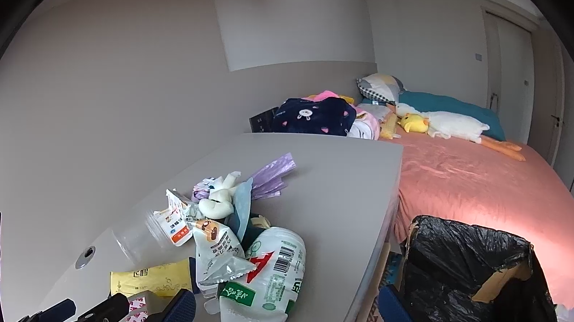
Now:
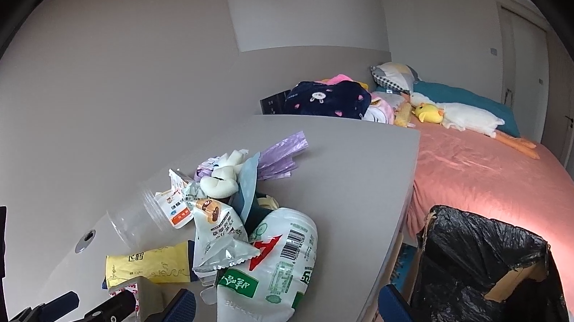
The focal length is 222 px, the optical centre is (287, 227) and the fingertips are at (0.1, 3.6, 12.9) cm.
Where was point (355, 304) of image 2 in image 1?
[340, 311]
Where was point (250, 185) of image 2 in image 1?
[245, 207]
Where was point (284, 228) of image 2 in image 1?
[276, 245]
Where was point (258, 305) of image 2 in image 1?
[256, 312]
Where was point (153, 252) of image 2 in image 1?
[157, 268]
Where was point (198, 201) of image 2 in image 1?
[198, 221]
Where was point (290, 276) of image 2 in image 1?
[283, 286]
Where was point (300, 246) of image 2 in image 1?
[290, 260]
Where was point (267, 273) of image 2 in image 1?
[262, 284]
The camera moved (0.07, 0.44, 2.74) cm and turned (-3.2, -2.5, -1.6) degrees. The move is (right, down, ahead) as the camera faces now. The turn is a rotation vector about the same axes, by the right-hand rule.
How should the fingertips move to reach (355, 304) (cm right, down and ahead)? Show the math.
Same point in image 1: (340, 311)
Lens distortion: small
Without the rotation = (340, 311) rotated by (3.2, 2.5, 1.6) degrees = (347, 300)
Shift in x = 347 − 355 = -8 px, too small to triangulate
Estimated depth ≈ 16.5 cm
Right of the camera ≈ 5.5 cm
Down from the camera ≈ 6.2 cm
Offset = (right, down, depth) − fingertips = (5.5, 6.2, 16.5) − (0.1, 3.6, 12.9) = (5.4, 2.6, 3.6) cm
If I closed now, would that point be between the fingertips? no
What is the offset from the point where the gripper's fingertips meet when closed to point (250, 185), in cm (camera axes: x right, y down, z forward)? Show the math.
Same point in image 1: (245, 207)
Lens distortion: small
Without the rotation = (245, 207) rotated by (3.2, 2.5, 1.6) degrees = (255, 194)
Shift in y = 194 − 185 = 9 px, too small to triangulate
Estimated depth ≈ 19.1 cm
Right of the camera = (x − centre x) × depth / focal length = (250 − 287) × 19.1 / 222 = -3.2 cm
Down from the camera = (y − centre y) × depth / focal length = (185 − 227) × 19.1 / 222 = -3.6 cm
Offset = (right, down, depth) − fingertips = (-3.2, -3.6, 19.1) − (0.1, 3.6, 12.9) = (-3.3, -7.2, 6.2) cm
If I closed now, would that point be between the fingertips? no
